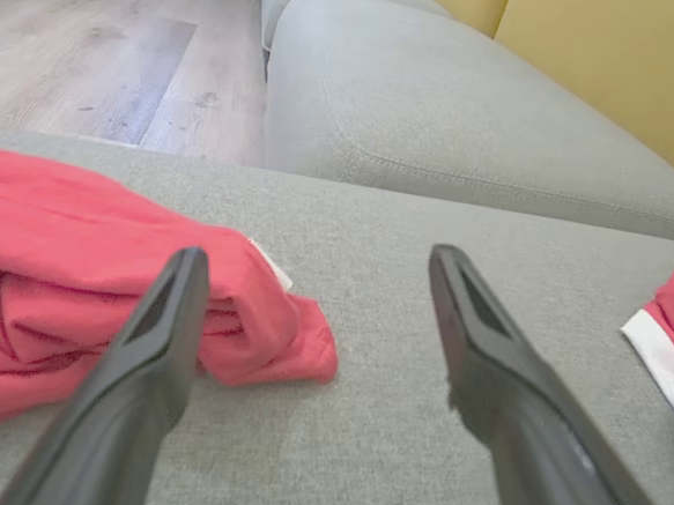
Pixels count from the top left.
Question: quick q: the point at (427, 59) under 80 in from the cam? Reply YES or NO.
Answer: YES

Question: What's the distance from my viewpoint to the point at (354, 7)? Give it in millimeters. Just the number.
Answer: 1213

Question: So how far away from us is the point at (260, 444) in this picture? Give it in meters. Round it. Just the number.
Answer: 0.20

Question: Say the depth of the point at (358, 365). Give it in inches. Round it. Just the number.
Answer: 10

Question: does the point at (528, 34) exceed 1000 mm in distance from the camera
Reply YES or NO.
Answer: YES

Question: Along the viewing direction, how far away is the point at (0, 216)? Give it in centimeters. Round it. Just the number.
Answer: 18

